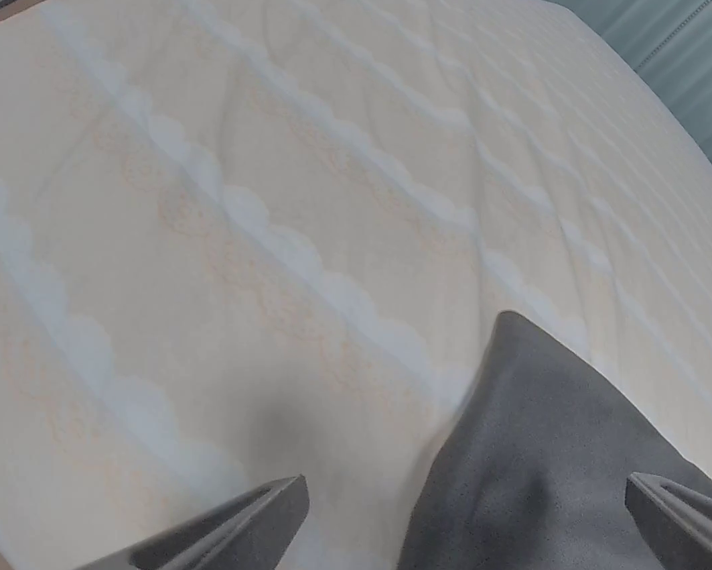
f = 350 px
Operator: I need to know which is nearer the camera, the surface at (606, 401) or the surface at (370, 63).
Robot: The surface at (606, 401).
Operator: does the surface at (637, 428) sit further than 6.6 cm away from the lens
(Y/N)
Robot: Y.
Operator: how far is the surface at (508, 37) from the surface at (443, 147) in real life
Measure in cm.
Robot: 33.0 cm.
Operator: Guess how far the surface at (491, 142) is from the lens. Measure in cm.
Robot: 22.6 cm.
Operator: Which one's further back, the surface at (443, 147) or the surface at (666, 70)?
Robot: The surface at (666, 70).
